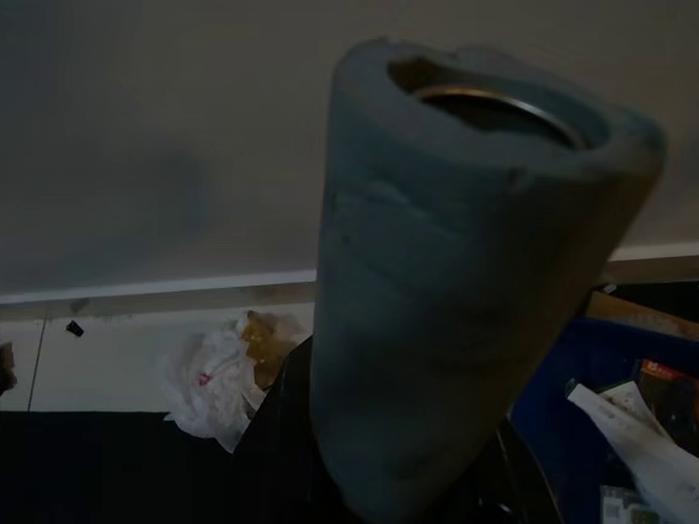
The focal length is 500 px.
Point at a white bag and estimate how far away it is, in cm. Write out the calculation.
Location: (213, 396)
Endpoints: (170, 406), (254, 380)
Size in the image = √((254 − 170)² + (406 − 380)²) = 88 px
True size ≈ 10.6 cm
Distance = focal length × true size / size in the image = 500 × 10.6 / 88 = 60.2 cm
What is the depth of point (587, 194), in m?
0.047
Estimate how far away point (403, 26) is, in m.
0.263
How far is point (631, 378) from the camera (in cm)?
53.0
